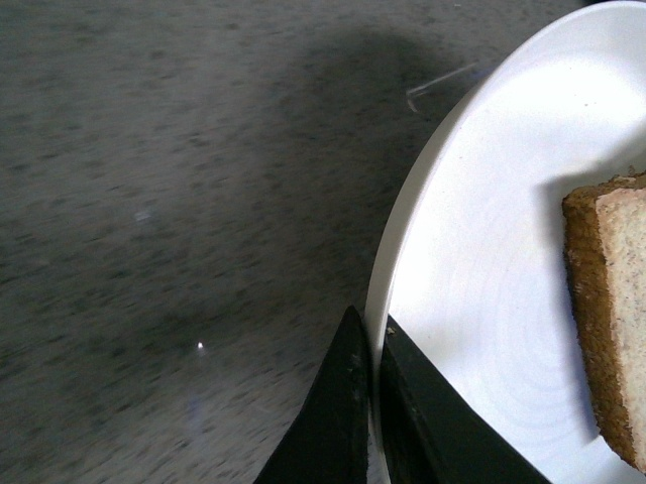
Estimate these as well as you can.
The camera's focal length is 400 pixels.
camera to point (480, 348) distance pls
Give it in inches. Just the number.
5.1
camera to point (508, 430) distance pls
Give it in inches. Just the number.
5.3
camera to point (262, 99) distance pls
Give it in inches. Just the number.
6.0
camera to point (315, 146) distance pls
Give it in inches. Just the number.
6.5
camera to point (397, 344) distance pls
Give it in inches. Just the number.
3.3
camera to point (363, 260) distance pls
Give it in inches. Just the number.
7.0
